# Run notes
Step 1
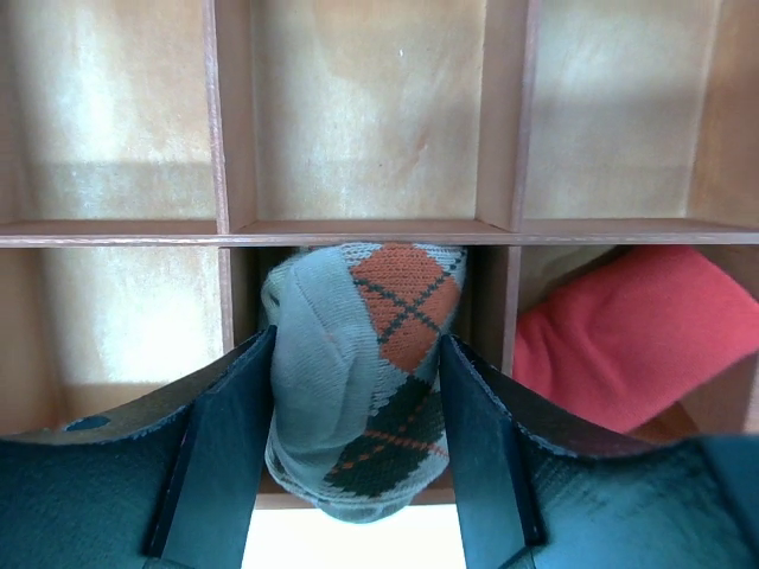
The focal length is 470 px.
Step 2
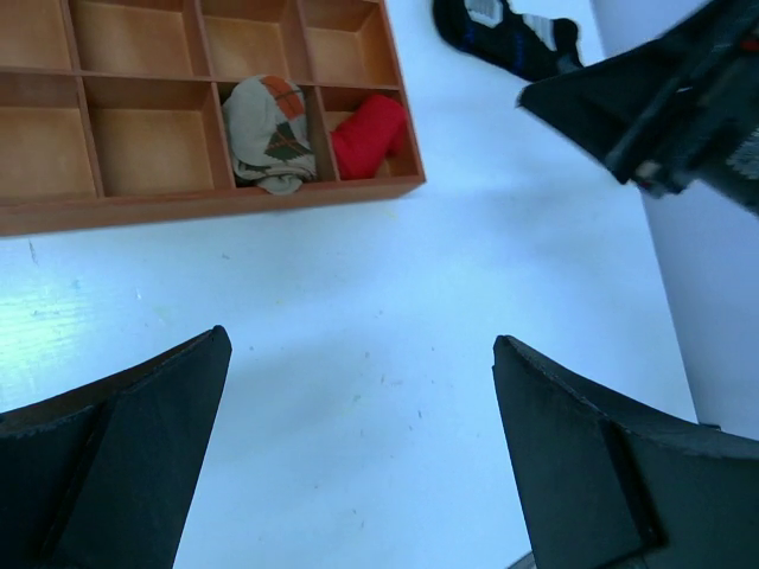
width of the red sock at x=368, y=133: 48 mm.
